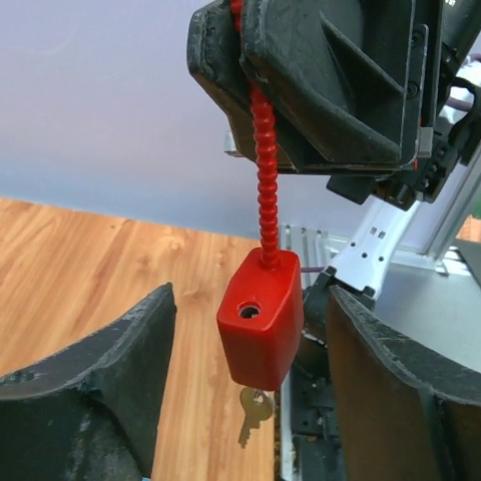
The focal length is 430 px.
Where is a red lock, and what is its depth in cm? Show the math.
Position in the image: (261, 311)
Edges: (247, 384), (270, 268)
Span in pixels = sqrt((270 - 247)^2 + (384 - 268)^2) = 118 px
True span ≈ 3.5 cm
Distance = focal length * true span / span in pixels = 430 * 3.5 / 118 = 12.8 cm
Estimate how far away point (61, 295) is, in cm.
58.7
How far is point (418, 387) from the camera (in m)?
0.071
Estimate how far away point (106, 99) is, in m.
0.681
